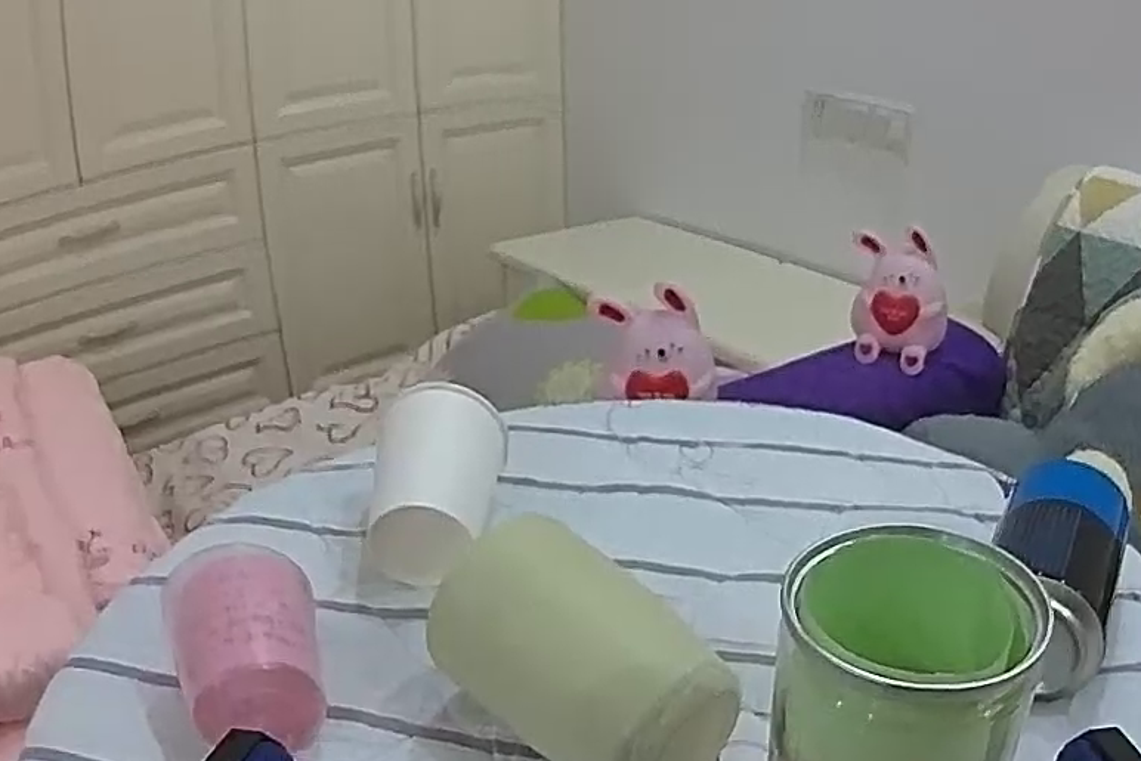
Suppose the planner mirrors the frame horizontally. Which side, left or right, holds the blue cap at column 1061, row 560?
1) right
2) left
2
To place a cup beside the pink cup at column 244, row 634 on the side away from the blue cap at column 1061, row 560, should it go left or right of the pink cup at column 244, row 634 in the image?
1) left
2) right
1
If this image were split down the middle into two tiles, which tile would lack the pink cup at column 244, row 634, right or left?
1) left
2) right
2
